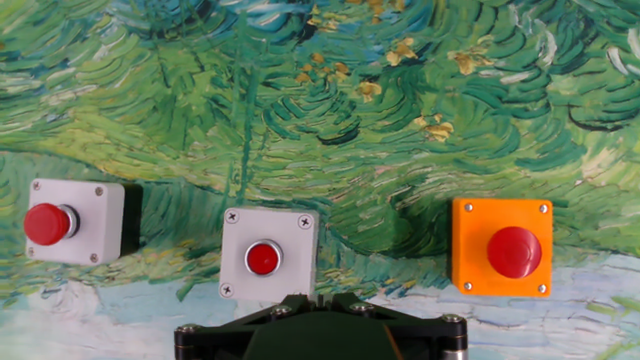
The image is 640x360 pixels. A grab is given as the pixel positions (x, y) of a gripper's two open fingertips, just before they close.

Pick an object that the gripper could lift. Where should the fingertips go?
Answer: [[59, 170], [71, 271]]

